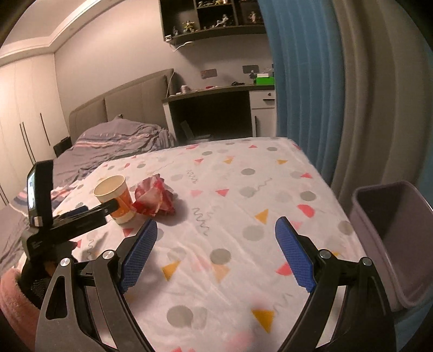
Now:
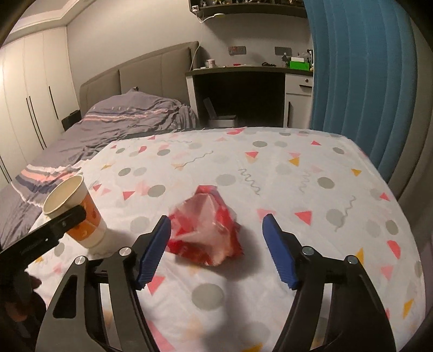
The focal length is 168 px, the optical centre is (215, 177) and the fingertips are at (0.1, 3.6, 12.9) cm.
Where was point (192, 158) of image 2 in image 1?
[158, 167]
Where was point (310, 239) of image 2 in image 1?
[222, 204]
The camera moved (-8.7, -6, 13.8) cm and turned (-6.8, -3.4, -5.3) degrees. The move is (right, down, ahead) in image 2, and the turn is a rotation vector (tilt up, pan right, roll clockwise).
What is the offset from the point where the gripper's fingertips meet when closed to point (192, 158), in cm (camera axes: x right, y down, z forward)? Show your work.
Match in image 1: (158, 167)
Lens distortion: too large to triangulate
Depth ≈ 34.2 cm
Right of the camera ≈ -4.9 cm
Down from the camera ≈ -3.9 cm
Offset = (right, down, depth) - fingertips = (-4.9, -3.9, 34.2) - (0.1, 3.6, 12.9) = (-5.0, -7.5, 21.3) cm
Would closing now pinch that exact spot? no
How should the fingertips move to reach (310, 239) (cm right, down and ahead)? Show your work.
Match in image 1: (222, 204)
Lens distortion: too large to triangulate
Depth ≈ 17.0 cm
Right of the camera ≈ 11.5 cm
Down from the camera ≈ 7.6 cm
Offset = (right, down, depth) - fingertips = (11.5, 7.6, 17.0) - (0.1, 3.6, 12.9) = (11.4, 4.0, 4.1) cm
Would closing now pinch that exact spot? no
